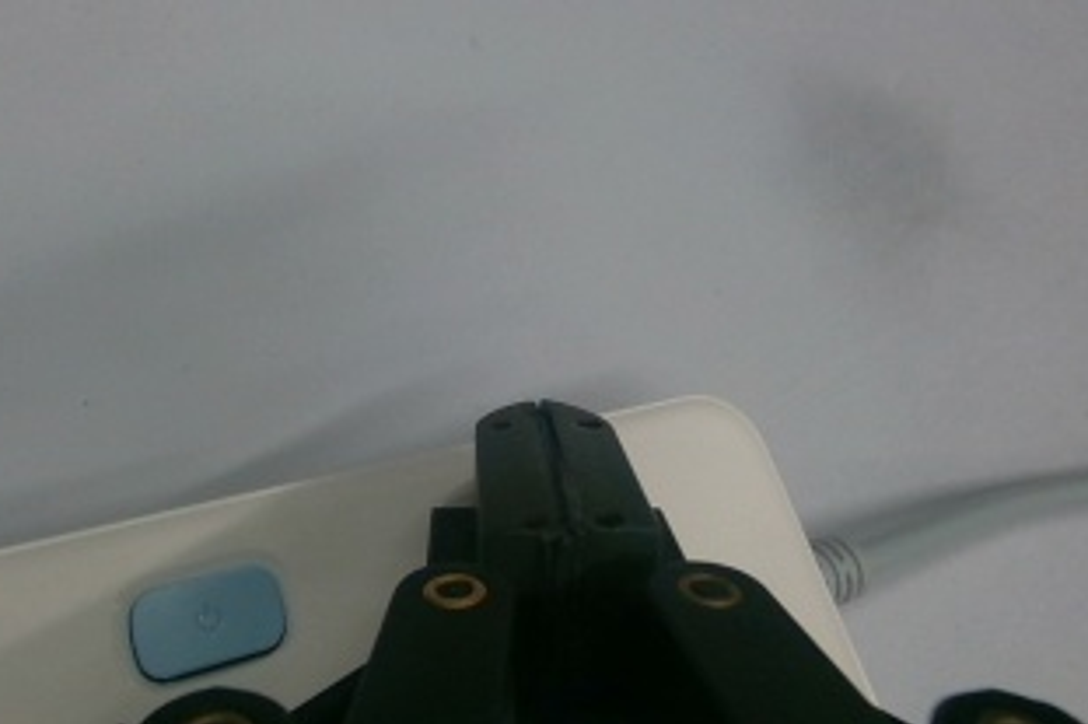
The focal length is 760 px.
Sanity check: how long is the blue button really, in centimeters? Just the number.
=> 1.8
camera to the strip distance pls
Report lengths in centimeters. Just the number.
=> 10.0
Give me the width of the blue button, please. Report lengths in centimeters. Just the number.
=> 1.1
